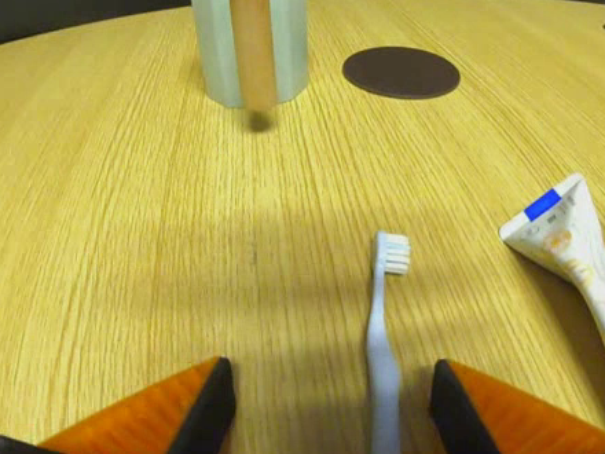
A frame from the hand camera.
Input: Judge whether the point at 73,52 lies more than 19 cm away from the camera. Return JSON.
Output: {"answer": true}
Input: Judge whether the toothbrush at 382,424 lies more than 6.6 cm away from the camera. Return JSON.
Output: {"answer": true}
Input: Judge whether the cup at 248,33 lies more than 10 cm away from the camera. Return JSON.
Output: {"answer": true}
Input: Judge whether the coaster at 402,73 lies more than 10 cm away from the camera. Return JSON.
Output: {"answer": true}
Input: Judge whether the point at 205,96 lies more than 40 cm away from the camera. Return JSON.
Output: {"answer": false}
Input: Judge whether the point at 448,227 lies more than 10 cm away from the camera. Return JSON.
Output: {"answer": true}
